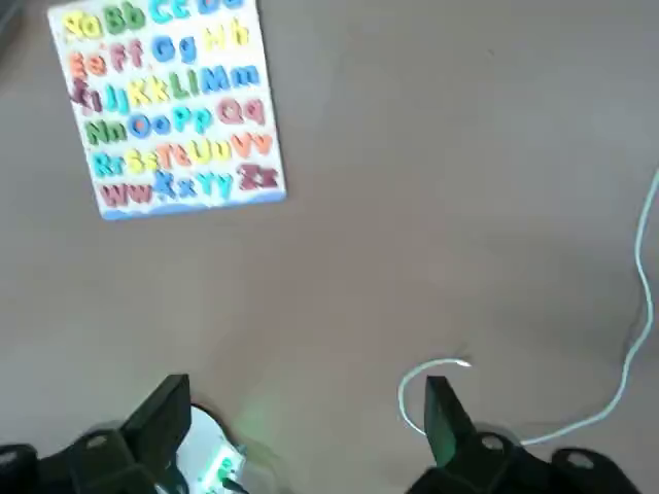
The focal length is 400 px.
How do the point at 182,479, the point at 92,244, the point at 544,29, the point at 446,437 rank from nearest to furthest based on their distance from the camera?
the point at 446,437 → the point at 544,29 → the point at 182,479 → the point at 92,244

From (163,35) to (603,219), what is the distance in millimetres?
631

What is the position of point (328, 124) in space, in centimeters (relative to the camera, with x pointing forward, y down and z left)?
(53.4, -17.2, 0.3)

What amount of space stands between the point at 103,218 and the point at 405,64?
50.0 centimetres

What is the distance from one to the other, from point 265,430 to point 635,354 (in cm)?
58.3

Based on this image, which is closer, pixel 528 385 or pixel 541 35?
pixel 541 35

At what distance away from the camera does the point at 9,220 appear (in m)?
0.647

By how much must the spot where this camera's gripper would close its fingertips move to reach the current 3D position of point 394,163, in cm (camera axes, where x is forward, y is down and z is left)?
(37.9, -17.1, -9.3)

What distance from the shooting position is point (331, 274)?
1.940ft

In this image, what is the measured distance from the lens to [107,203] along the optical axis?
60.9 cm

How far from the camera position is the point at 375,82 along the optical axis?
51.2cm

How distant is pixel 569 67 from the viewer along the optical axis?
1.559 ft

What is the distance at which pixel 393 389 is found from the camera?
0.629 m

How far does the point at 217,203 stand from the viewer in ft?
1.912

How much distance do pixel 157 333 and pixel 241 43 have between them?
0.469 metres

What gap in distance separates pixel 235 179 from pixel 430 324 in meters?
0.354

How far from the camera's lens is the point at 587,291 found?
54.4 cm

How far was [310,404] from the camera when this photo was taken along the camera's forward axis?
2.167 ft

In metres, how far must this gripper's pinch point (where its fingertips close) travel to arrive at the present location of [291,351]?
0.496

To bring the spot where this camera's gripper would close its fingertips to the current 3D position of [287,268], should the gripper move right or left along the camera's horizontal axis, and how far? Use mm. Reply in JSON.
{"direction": "left", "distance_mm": 57}

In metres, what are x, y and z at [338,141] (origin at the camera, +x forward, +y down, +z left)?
(0.538, -0.150, -0.009)

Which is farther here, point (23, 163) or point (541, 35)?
point (23, 163)

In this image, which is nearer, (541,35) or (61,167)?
(541,35)

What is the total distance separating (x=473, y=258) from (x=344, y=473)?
0.436 m

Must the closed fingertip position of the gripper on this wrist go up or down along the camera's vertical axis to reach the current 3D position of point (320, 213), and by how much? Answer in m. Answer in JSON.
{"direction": "up", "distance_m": 0.106}

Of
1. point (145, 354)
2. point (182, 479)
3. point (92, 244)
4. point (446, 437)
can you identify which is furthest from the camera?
point (145, 354)

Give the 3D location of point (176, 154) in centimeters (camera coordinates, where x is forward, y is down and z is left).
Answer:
(57.1, -14.1, 22.2)
